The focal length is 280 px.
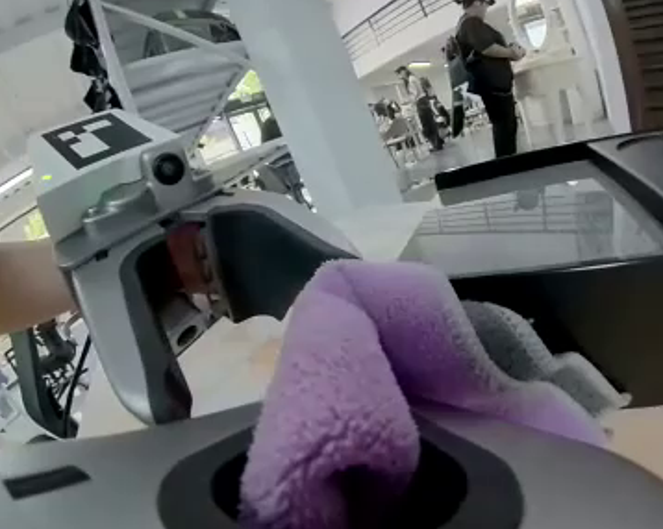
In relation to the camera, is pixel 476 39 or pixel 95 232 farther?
pixel 476 39

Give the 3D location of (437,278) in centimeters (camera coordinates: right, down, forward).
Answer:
(3.8, 0.5, 9.6)

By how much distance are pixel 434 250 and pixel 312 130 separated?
784 mm

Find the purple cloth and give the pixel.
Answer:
(376, 344)

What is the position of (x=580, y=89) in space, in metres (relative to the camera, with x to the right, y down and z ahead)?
(1.897, -1.347, 1.462)

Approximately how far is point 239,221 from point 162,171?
0.166 feet

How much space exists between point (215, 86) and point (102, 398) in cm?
138.7

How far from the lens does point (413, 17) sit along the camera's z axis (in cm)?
415.6

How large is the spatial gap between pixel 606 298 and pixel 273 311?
0.161 meters

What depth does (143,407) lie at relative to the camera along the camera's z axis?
7.1 centimetres

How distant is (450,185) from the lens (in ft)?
0.833

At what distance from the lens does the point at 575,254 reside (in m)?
0.096

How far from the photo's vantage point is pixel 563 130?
1.620 m

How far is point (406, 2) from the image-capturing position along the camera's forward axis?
4.034 metres

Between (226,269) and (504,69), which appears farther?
(504,69)

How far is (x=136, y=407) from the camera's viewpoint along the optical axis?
0.071 m

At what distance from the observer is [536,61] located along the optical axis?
1464 millimetres

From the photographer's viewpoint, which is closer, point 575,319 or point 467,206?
point 575,319
